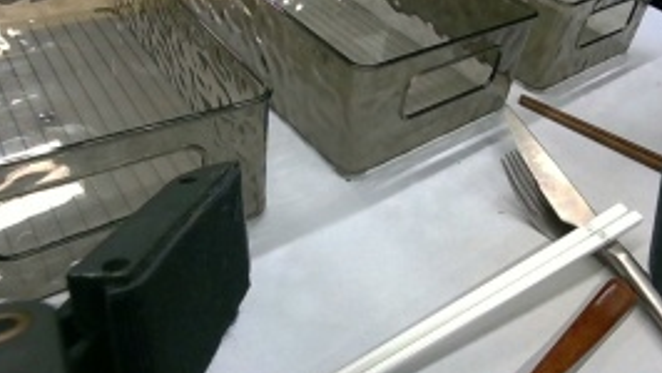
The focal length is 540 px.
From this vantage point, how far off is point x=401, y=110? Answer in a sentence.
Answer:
The camera sees point x=401, y=110 at a depth of 30.2 cm.
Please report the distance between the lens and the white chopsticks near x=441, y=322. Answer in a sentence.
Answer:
The distance from the camera to the white chopsticks near x=441, y=322 is 24.8 cm.
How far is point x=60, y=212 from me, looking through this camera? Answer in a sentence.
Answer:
Seen from the camera, point x=60, y=212 lies at a depth of 28.2 cm.
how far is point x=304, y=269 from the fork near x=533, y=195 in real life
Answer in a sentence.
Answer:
The 3D distance between the fork near x=533, y=195 and point x=304, y=269 comes to 14.2 cm.
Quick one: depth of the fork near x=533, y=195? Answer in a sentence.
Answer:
From the lens, the fork near x=533, y=195 is about 30.8 cm away.
